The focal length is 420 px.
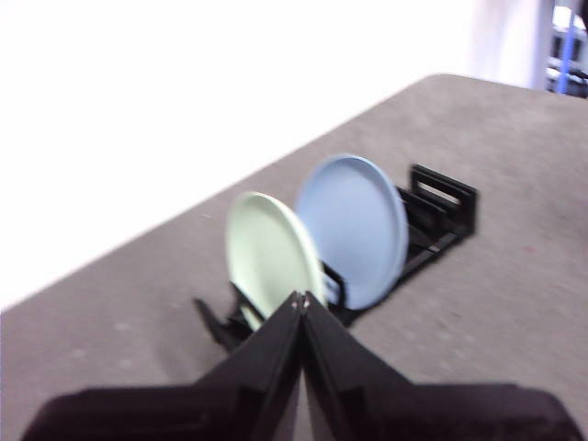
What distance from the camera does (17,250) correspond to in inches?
26.70

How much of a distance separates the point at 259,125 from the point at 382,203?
0.435 meters

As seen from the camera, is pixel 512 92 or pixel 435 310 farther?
pixel 512 92

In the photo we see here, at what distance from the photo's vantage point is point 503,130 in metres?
0.825

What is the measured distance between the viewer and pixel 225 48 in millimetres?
761

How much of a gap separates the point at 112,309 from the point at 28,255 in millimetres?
179

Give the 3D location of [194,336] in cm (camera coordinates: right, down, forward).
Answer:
(-14.7, 16.0, 57.9)

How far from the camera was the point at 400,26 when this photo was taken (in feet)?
3.247

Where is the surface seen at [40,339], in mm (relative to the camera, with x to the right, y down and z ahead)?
(-392, 178, 631)

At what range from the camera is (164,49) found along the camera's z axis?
70.1 centimetres

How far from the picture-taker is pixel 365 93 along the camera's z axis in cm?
100.8

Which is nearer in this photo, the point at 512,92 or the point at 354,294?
the point at 354,294

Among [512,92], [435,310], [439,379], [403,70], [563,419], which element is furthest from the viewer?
[403,70]

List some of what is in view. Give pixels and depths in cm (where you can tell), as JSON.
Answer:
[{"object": "blue plate", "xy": [354, 231], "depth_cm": 55.9}, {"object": "green plate", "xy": [271, 258], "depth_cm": 52.9}, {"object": "rack", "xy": [441, 207]}]

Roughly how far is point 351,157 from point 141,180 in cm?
42.0

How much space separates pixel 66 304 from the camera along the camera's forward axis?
0.683 m

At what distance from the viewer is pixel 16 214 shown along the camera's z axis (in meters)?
0.658

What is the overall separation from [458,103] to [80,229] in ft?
2.674
